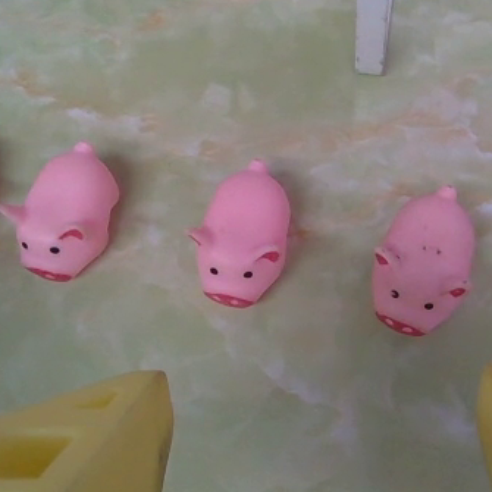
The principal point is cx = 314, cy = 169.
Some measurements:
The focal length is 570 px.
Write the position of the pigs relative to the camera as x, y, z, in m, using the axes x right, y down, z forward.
(-0.024, 0.023, 0.191)
